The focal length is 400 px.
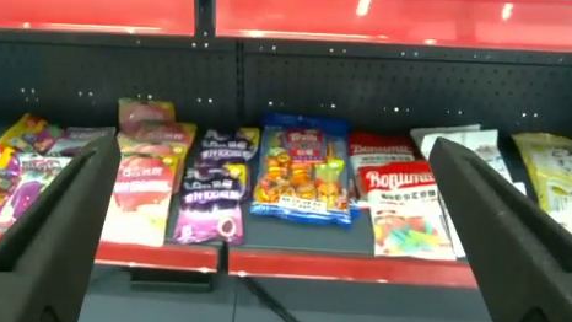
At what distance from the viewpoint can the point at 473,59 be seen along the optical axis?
721 mm

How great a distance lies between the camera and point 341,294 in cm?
98.0

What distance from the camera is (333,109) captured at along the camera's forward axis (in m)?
0.79

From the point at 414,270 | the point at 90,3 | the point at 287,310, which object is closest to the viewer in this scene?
the point at 90,3

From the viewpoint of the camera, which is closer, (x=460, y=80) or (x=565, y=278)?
(x=565, y=278)

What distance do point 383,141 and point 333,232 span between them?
0.24 metres

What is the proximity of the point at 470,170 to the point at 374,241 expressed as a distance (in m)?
0.55

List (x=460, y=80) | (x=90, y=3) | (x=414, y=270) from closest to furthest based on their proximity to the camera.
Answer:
(x=90, y=3) < (x=414, y=270) < (x=460, y=80)

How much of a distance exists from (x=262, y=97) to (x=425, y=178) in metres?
0.32

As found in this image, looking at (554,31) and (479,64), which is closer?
(554,31)

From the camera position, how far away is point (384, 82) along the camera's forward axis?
752 mm

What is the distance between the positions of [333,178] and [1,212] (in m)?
0.56

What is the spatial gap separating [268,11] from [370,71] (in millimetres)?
439

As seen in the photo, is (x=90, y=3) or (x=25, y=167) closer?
(x=90, y=3)

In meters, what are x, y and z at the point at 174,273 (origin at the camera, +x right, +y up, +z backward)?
(-0.275, -0.279, -0.965)

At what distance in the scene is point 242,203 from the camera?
0.67m

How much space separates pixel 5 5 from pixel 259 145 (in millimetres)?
485

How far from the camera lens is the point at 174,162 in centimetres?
67.5

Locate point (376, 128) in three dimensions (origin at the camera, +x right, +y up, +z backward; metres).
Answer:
(0.178, 0.064, -0.826)

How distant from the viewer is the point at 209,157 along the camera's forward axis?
71.9 centimetres

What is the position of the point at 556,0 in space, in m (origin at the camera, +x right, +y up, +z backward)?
(0.209, 0.125, -0.336)

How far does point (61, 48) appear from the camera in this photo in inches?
27.58

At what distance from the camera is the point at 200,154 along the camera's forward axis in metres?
0.73
